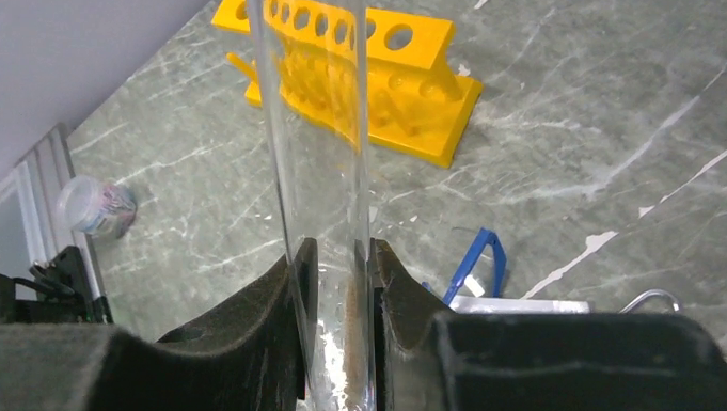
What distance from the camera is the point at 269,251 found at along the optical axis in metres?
0.431

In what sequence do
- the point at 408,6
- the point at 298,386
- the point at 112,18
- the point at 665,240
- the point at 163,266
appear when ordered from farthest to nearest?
the point at 112,18 → the point at 163,266 → the point at 408,6 → the point at 665,240 → the point at 298,386

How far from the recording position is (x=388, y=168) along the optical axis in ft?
1.327

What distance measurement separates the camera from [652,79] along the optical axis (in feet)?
1.099

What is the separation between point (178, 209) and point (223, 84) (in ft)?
0.489

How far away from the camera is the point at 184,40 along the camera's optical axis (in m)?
0.574

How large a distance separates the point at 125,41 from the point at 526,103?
1.640 ft

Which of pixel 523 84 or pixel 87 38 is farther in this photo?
pixel 87 38

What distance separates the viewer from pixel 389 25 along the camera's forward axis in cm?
33.1

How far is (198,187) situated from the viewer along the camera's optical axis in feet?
1.614

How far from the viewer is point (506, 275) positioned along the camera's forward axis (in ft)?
1.116

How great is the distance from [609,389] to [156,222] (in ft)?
1.740

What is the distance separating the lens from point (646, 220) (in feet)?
1.027

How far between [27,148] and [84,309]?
282 mm

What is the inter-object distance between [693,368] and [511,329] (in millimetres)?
12

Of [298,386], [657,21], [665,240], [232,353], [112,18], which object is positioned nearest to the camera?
[232,353]

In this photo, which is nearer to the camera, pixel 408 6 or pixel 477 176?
pixel 477 176

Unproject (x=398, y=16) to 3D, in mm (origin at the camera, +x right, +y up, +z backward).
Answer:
(25, 136, -330)

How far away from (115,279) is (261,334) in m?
0.499

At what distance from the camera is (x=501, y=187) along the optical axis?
0.360 metres

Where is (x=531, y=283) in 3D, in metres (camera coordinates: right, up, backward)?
(0.119, -0.055, -0.332)

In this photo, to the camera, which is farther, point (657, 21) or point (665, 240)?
point (657, 21)

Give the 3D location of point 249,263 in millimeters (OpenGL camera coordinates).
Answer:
(-107, -54, -437)
